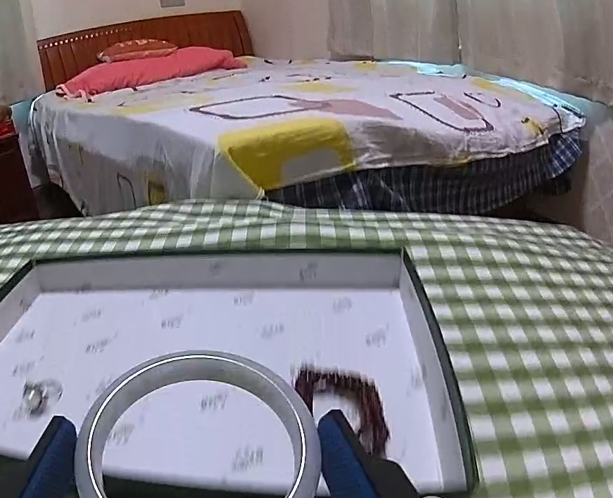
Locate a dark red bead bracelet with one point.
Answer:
[348, 402]

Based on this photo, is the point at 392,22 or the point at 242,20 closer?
the point at 392,22

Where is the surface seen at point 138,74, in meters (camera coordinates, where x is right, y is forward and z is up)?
(-0.760, 1.879, 0.879)

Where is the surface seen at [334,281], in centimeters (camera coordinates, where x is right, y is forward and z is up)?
(2.3, 34.6, -2.6)

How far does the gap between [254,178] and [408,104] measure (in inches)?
21.22

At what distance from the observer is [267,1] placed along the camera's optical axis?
2.450 m

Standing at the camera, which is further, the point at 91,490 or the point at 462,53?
the point at 462,53

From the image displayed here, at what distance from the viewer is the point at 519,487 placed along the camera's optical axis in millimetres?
186

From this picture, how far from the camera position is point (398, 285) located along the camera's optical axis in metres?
0.346

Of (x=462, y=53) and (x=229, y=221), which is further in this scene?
(x=462, y=53)

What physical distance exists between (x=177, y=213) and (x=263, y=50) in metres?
2.524

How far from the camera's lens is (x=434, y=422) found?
22.4 centimetres

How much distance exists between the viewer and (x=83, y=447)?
98 mm

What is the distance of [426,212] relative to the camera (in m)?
0.853

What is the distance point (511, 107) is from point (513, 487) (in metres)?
1.249

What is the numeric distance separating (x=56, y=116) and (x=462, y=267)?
1.639 metres

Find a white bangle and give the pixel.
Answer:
[197,462]

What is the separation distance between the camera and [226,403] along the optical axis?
9.34 inches

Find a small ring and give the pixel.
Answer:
(42, 395)

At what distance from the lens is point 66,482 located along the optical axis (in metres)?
0.086
